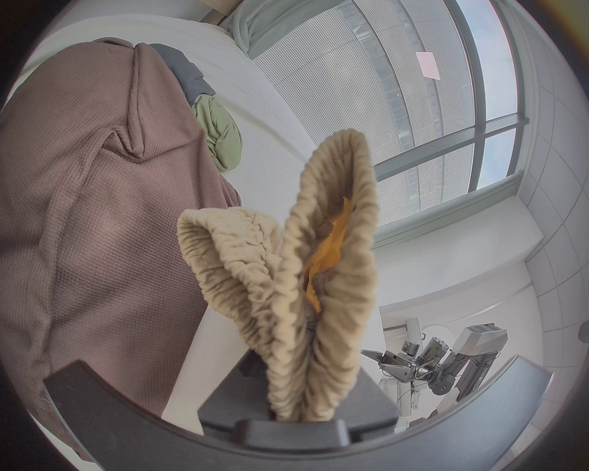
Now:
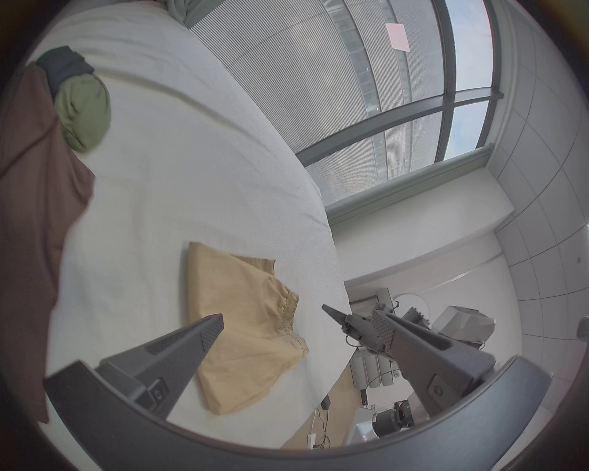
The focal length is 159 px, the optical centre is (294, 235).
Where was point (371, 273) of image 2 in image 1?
[402, 302]
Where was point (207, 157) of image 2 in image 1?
[295, 191]
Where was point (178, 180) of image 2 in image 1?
[285, 210]
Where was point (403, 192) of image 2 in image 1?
[436, 221]
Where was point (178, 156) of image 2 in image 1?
[281, 189]
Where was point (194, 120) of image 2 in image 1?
[282, 157]
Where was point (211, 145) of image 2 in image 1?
[295, 180]
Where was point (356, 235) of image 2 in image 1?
[388, 263]
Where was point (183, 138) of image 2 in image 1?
[280, 174]
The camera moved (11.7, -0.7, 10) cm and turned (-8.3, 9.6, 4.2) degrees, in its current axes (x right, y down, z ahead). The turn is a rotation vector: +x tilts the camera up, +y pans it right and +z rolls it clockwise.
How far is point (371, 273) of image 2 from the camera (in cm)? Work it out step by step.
Match in image 1: (402, 302)
Lens distortion: too large to triangulate
Depth ≈ 185.7 cm
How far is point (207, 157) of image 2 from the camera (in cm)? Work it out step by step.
Match in image 1: (295, 191)
Lens distortion: too large to triangulate
Depth ≈ 31.0 cm
